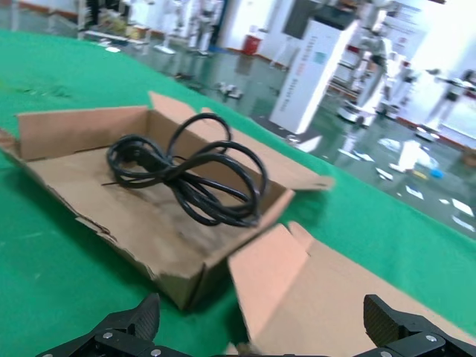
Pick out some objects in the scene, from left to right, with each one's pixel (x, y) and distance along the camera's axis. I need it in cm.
- open cardboard box: [65, 151], 34.2 cm
- black coiled cable: [136, 161], 36.4 cm
- open cardboard box: [297, 295], 23.9 cm
- white rectangular pedestal: [323, 45], 217.4 cm
- white plastic bag: [393, 145], 470.3 cm
- white plastic bag: [424, 159], 459.7 cm
- blue plastic object: [436, 173], 413.6 cm
- white paper sheet: [463, 207], 329.2 cm

